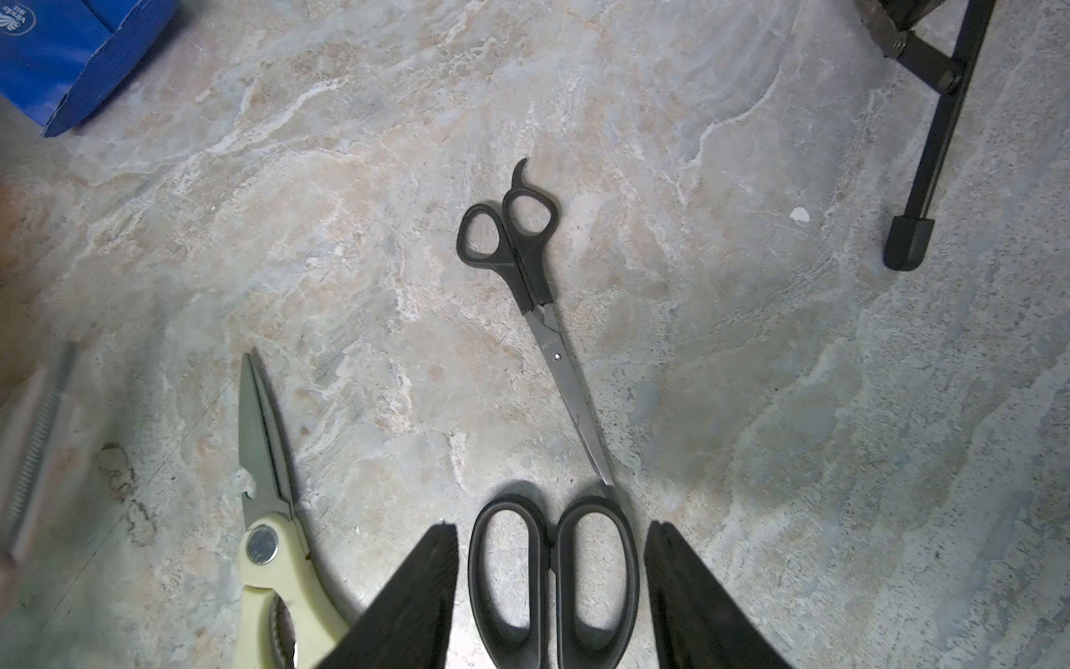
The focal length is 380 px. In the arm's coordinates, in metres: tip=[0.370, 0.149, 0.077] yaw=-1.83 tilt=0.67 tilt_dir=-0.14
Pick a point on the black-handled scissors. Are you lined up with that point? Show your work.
Black-handled scissors: at (514, 646)
Spot straight below the gripper: (560, 488)
Gap right in the picture ≈ -0.019 m
Gap up in the picture ≈ -0.058 m
Picture right, in the arm's axes = (cos(yaw), sin(yaw)) = (cos(-1.83), sin(-1.83)) = (-0.256, -0.967)
Picture up, in the arm's axes = (-sin(yaw), cos(yaw)) = (0.967, -0.256)
Move = gap right × picture right + gap up × picture up = -0.019 × (-0.256, -0.967) + (-0.058) × (0.967, -0.256) = (-0.051, 0.033) m
New position = tip + move = (0.370, 0.149) + (-0.051, 0.033) = (0.319, 0.182) m
Distance to move = √((-0.051)² + 0.033²) = 0.061 m
Lined up (within 0.02 m)? 0.061 ≥ 0.02, so no
